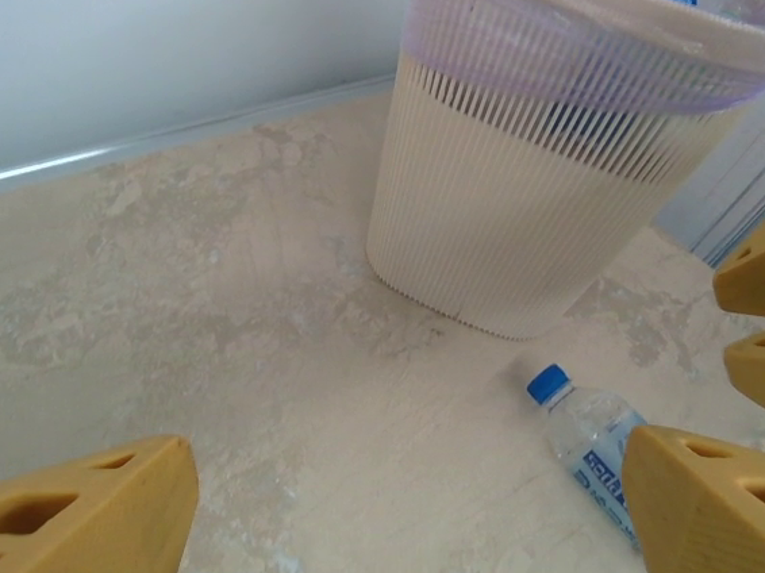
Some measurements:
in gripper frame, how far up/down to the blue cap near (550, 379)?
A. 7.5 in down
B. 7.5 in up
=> A
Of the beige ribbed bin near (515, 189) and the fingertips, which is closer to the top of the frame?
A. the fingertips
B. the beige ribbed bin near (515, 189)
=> B
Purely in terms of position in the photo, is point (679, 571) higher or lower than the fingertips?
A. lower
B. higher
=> A
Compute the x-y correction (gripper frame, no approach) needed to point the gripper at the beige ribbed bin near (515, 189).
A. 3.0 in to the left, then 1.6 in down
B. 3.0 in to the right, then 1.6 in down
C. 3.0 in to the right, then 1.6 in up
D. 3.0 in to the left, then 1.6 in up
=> B
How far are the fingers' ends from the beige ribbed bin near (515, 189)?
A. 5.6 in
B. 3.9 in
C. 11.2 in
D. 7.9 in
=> C
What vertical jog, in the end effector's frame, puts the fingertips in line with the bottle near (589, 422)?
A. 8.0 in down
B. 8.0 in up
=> A
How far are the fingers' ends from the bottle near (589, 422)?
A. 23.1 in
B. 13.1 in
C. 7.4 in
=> B
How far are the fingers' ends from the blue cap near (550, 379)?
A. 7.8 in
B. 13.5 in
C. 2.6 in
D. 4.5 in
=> B
